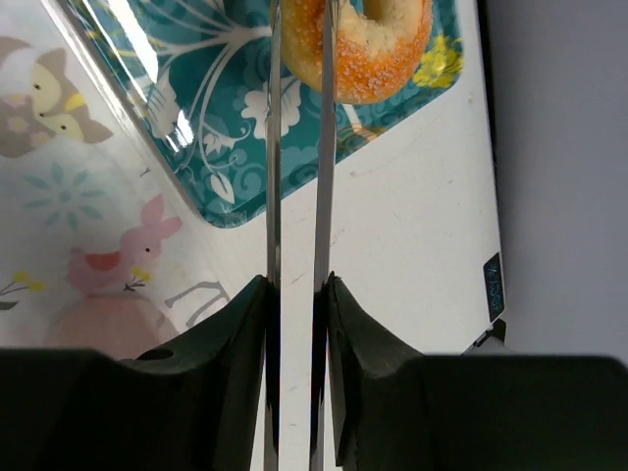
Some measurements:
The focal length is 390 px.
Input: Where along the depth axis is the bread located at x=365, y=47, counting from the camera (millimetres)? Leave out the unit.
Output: 184
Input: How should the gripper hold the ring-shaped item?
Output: Gently, so it isn't crushed.
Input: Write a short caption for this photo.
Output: Gripper over a bagel on a floral tray
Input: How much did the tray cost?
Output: Can't tell from the photo.
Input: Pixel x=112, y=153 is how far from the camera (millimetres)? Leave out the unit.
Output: 226
